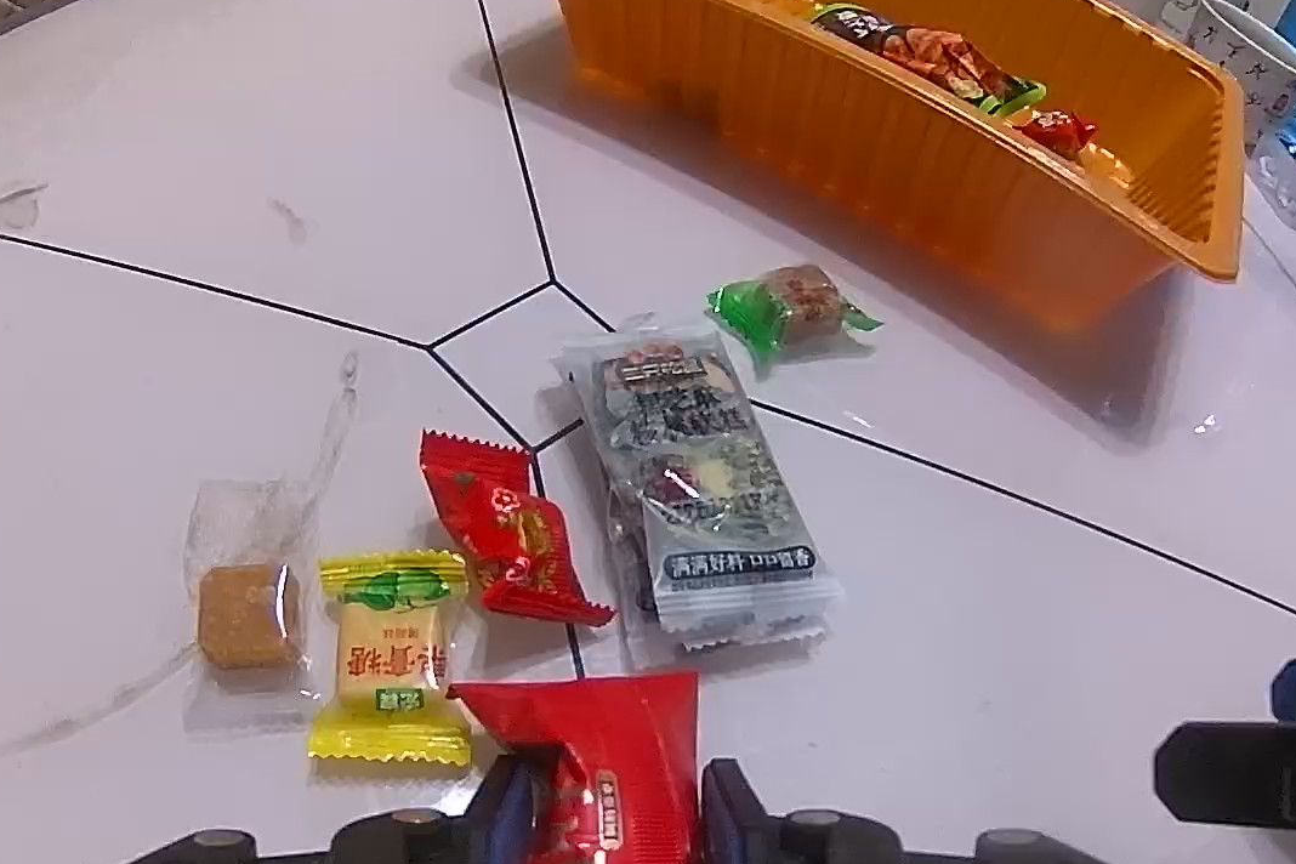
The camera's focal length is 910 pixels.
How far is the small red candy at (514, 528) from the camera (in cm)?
19.9
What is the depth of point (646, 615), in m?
0.20
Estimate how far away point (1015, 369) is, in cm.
26.7
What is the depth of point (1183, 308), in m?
0.30
